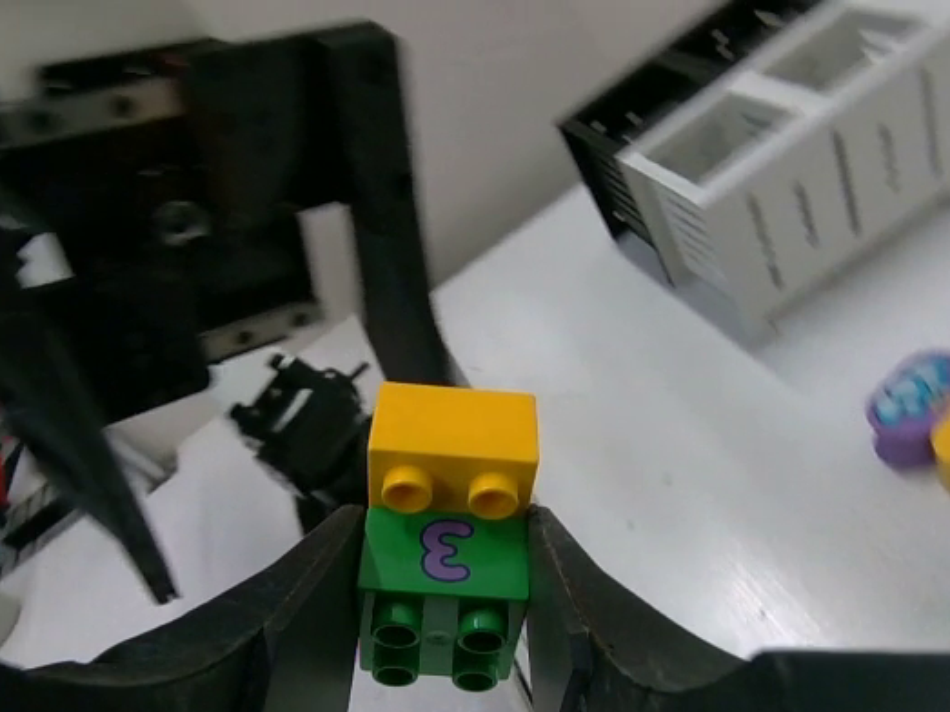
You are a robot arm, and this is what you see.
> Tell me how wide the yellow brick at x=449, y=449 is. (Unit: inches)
The real width of the yellow brick at x=449, y=449 is roughly 1.2 in.
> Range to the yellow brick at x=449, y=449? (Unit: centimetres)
The distance between the lens and the yellow brick at x=449, y=449 is 13.0 cm.
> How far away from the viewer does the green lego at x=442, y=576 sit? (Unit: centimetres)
The green lego at x=442, y=576 appears at a camera distance of 13.1 cm.
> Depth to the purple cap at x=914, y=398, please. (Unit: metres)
Relative to the camera, the purple cap at x=914, y=398 sits at a depth of 0.385 m.
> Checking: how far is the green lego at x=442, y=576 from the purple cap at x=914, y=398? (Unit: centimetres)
The Euclidean distance from the green lego at x=442, y=576 to the purple cap at x=914, y=398 measures 35.8 cm.
